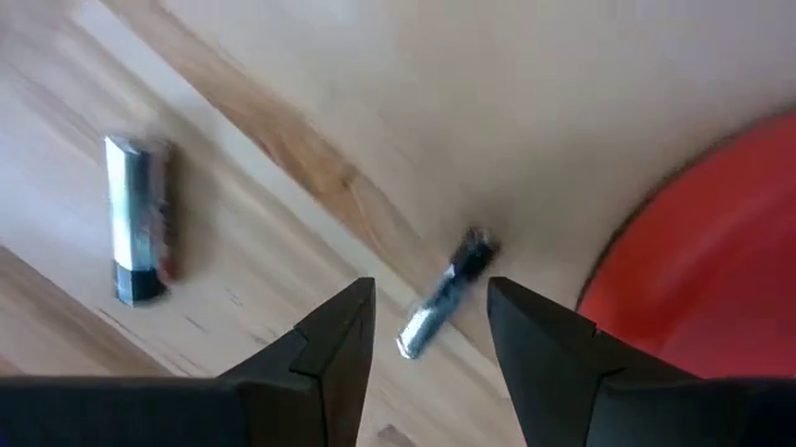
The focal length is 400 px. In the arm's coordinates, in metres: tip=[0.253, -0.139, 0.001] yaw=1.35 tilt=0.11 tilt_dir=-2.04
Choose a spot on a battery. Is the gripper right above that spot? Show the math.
Battery: pixel (137, 155)
Spot straight below the gripper: (440, 263)
Gap right in the image ≈ -0.090 m
Gap up in the image ≈ 0.035 m
Image right, in the arm's axes = (cos(yaw), sin(yaw)) = (cos(1.35), sin(1.35)) = (0.219, 0.976)
Image up, in the arm's axes = (-sin(yaw), cos(yaw)) = (-0.976, 0.219)
Move = gap right × image right + gap up × image up = -0.090 × (0.219, 0.976) + 0.035 × (-0.976, 0.219) = (-0.054, -0.080) m
New position = tip + move = (0.253, -0.139) + (-0.054, -0.080) = (0.199, -0.219) m
Distance to move = √((-0.054)² + (-0.080)²) = 0.097 m
Lined up (within 0.02 m)? 0.097 ≥ 0.02, so no
